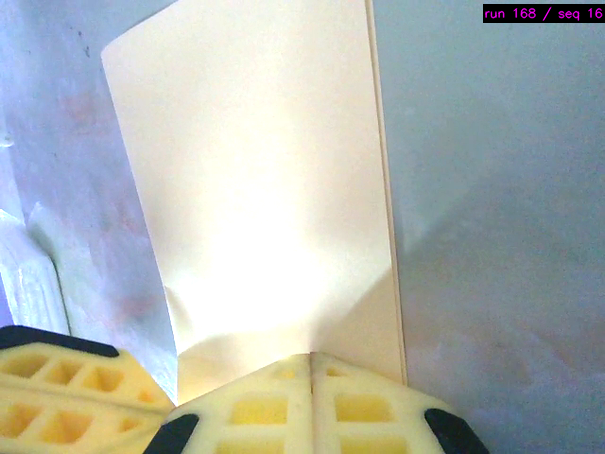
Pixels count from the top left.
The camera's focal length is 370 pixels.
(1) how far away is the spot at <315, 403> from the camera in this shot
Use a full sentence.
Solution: The z-distance from the camera to the spot at <315, 403> is 66 millimeters.
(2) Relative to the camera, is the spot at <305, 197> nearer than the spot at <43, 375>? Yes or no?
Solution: yes
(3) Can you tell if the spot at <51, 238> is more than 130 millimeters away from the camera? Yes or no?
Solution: yes
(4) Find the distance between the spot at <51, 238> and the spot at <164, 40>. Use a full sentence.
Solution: A string stretched from the spot at <51, 238> to the spot at <164, 40> would measure 202 millimeters.
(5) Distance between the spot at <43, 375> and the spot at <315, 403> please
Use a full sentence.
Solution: The segment joining the spot at <43, 375> and the spot at <315, 403> has a length of 90 millimeters.
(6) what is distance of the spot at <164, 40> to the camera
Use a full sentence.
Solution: The spot at <164, 40> lies at roughly 100 millimeters from the camera.
